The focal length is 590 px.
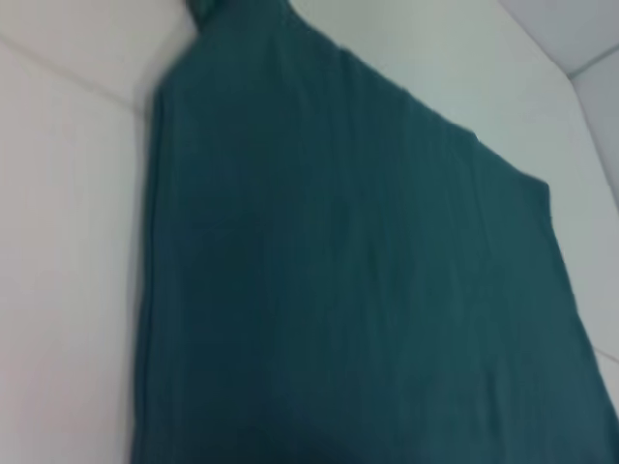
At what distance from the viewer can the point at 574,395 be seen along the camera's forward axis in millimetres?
540

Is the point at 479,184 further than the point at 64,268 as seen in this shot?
Yes

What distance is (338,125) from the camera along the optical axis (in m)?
0.452

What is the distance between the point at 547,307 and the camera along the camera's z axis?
58.1 centimetres

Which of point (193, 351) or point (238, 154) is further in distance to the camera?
point (238, 154)

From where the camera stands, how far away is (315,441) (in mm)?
307

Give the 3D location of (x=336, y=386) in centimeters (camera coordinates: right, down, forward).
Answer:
(1.9, 8.5, 33.3)

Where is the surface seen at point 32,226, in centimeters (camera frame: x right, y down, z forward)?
(-11.4, -0.4, 25.2)

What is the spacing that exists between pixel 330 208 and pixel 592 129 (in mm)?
778

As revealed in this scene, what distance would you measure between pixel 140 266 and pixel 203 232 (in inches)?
1.68

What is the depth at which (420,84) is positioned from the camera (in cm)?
59.4

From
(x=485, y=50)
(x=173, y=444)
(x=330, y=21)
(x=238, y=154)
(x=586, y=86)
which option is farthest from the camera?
(x=586, y=86)

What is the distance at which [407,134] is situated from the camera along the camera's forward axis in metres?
0.526

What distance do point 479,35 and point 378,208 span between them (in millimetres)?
461

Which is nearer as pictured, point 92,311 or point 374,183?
point 92,311

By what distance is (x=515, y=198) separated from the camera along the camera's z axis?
2.092ft

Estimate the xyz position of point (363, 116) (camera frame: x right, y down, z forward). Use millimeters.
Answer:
(50, -98, 483)

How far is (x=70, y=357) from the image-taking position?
9.47 inches

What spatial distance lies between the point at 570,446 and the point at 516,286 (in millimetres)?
143

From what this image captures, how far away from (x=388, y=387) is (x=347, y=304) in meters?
0.056

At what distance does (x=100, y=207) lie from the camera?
278mm

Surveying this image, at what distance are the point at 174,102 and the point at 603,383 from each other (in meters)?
0.506

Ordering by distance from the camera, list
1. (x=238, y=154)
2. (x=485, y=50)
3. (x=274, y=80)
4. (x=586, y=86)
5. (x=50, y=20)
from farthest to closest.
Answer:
(x=586, y=86)
(x=485, y=50)
(x=274, y=80)
(x=238, y=154)
(x=50, y=20)
